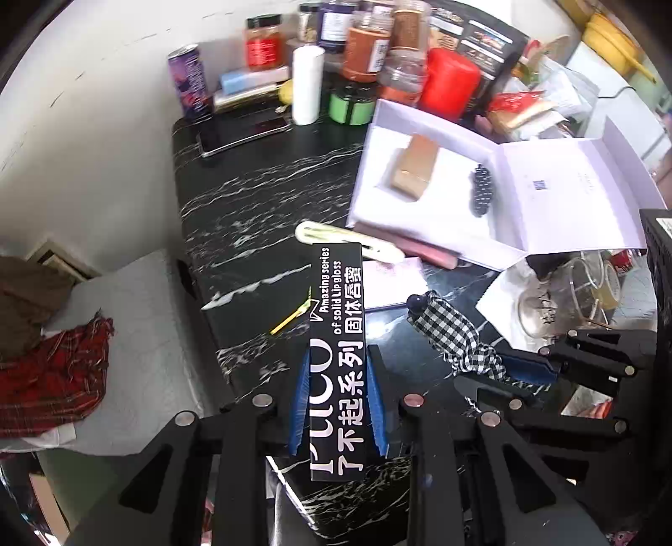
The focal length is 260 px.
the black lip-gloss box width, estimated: 23 millimeters.
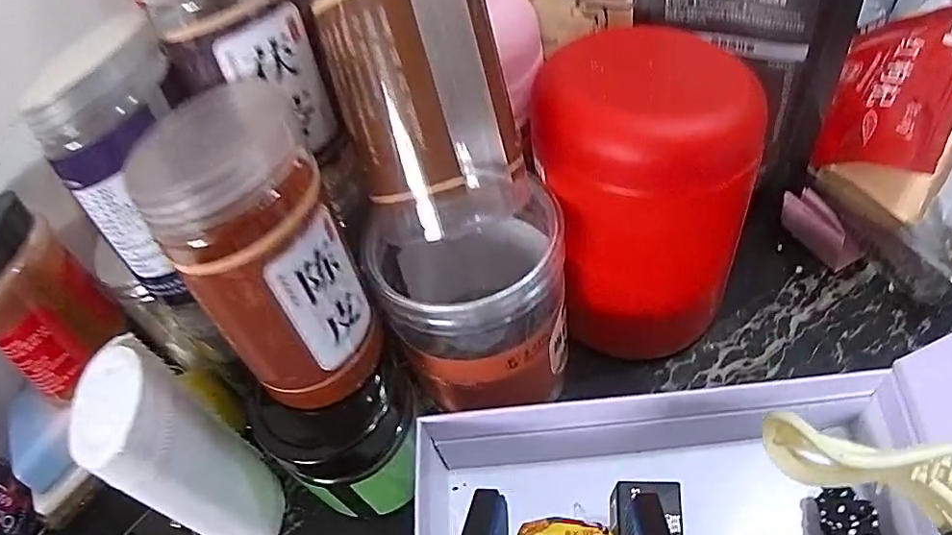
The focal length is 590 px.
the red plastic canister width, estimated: 84 millimeters.
